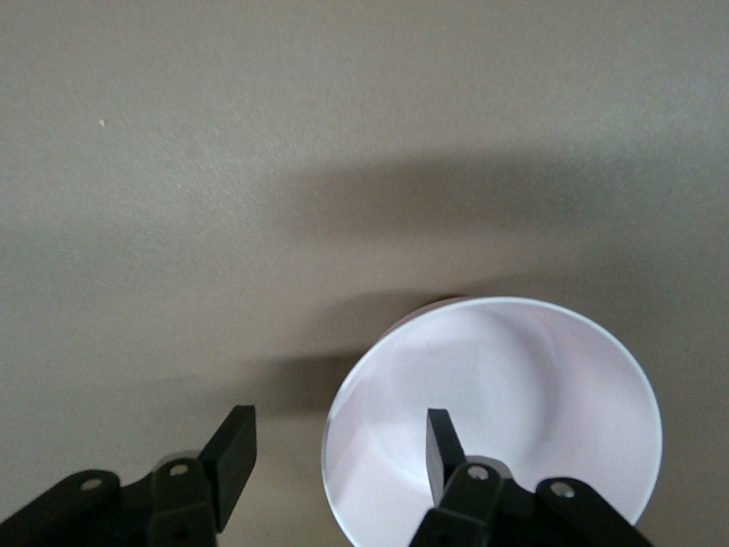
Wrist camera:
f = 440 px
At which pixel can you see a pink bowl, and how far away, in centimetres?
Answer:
(x=513, y=388), 19.1 cm
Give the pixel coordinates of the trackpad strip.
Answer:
This photo doesn't show any trackpad strip.
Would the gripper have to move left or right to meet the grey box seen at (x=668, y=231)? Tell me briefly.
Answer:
I don't see the grey box anywhere in the frame.
